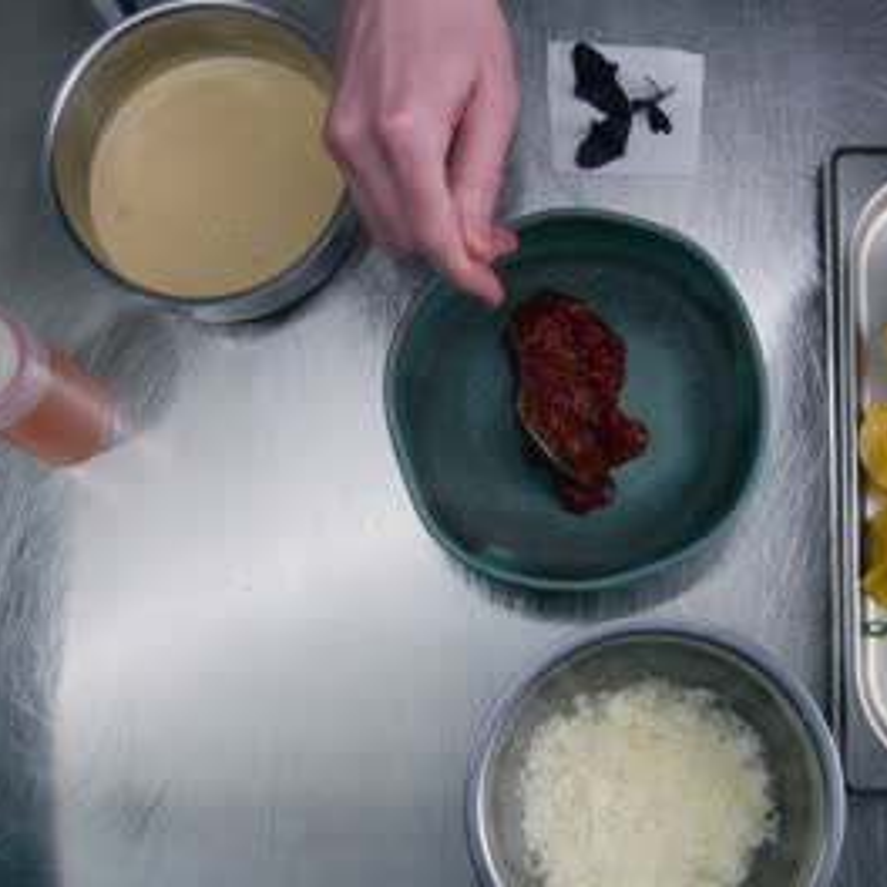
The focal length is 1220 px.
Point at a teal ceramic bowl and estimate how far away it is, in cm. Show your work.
Position in the image: (660, 394)
Edges: (418, 509), (744, 307)
Size in pixels = sqrt((744 - 418)^2 + (509 - 307)^2) = 384 px
Actual size ≈ 19.0 cm
Depth = focal length * actual size / size in pixels = 1220 * 19.0 / 384 = 60.4 cm
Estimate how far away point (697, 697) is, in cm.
58.4
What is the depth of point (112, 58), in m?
0.593
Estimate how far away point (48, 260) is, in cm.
65.5
